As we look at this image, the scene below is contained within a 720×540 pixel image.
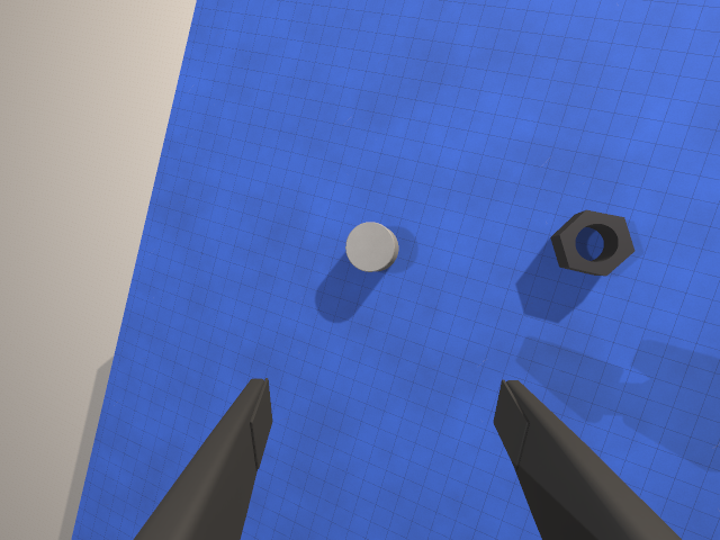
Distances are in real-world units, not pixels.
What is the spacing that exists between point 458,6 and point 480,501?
373 millimetres

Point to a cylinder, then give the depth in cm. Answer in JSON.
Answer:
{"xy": [371, 246], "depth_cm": 25.1}

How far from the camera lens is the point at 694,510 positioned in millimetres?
229

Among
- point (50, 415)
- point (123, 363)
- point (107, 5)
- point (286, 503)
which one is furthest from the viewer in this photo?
point (50, 415)

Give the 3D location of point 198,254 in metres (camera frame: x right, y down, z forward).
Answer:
(-0.147, -0.014, 0.314)

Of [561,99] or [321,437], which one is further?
[321,437]

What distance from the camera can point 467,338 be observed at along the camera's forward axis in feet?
0.855

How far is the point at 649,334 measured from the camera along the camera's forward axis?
0.765ft

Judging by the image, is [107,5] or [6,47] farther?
[6,47]

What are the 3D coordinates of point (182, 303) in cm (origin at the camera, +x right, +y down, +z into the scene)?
(-16.3, 3.1, 31.8)

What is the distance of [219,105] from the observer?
307 millimetres

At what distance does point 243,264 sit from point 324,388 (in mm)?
127

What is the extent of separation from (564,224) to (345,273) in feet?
0.539

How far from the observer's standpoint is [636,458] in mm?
236

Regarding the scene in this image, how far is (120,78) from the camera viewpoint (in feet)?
3.893

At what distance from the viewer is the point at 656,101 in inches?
9.08

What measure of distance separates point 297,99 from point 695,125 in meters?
0.284

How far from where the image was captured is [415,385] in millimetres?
270

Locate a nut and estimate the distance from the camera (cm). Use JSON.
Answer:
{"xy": [609, 234], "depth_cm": 22.8}
